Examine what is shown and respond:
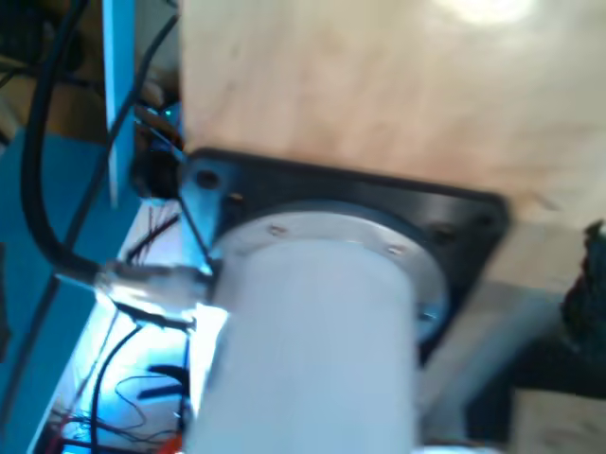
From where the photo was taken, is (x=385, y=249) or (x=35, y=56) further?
(x=35, y=56)

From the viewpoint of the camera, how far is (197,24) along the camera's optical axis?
211 mm

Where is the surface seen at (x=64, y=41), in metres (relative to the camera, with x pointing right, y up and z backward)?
(-0.174, 0.140, -0.429)

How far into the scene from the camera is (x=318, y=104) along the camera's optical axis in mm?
230

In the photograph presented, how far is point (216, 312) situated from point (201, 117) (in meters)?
0.08

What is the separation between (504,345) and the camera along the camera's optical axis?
1.106ft

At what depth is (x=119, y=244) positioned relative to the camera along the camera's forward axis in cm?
136.1

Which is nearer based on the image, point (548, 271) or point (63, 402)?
point (548, 271)

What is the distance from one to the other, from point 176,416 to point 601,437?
216.2 cm

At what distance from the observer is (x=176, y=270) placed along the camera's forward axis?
26.8cm

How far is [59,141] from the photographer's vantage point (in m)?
1.48

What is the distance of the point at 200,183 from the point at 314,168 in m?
0.05

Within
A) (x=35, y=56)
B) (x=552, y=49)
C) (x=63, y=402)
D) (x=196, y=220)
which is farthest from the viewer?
(x=63, y=402)

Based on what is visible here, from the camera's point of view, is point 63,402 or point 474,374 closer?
point 474,374

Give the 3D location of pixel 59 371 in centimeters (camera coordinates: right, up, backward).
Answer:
(-48.0, -28.0, -115.7)

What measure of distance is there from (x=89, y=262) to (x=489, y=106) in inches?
7.74

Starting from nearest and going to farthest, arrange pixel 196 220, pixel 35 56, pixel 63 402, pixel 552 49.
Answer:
pixel 552 49, pixel 196 220, pixel 35 56, pixel 63 402

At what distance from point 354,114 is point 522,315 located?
0.16m

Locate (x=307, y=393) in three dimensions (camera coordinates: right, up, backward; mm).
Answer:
(2, -57, -202)

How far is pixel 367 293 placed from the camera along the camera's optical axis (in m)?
0.24

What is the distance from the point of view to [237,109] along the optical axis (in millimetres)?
237

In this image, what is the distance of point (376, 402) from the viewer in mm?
207

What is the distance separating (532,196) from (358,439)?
131 millimetres
